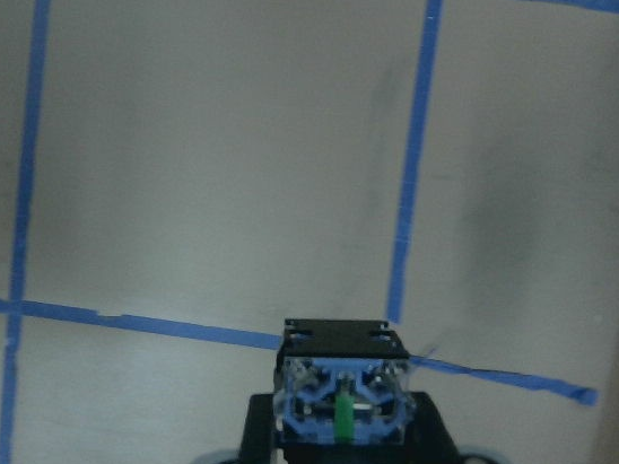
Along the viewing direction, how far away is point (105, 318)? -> Depth: 33.7 cm.
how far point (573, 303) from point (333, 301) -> They're about 15.2 cm apart.
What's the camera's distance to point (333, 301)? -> I'd estimate 33.6 cm.
